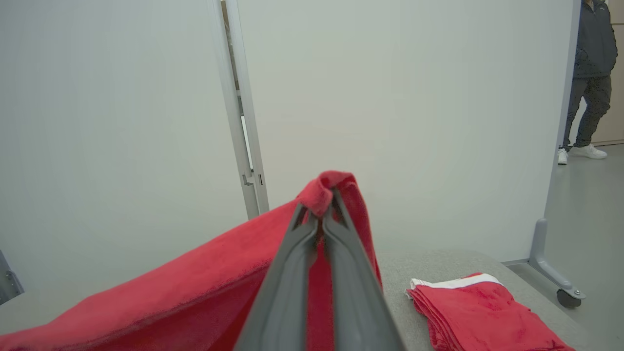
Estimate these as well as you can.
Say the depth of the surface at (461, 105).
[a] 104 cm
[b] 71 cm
b
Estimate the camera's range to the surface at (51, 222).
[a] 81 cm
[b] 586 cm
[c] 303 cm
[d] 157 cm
a
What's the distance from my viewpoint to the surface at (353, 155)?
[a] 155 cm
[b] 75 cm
b
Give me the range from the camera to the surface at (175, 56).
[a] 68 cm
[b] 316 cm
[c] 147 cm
a
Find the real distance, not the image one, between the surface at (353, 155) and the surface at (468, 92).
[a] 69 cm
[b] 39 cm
b
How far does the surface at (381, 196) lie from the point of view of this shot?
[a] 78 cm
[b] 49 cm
a
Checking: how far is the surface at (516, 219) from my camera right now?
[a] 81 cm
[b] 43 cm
a
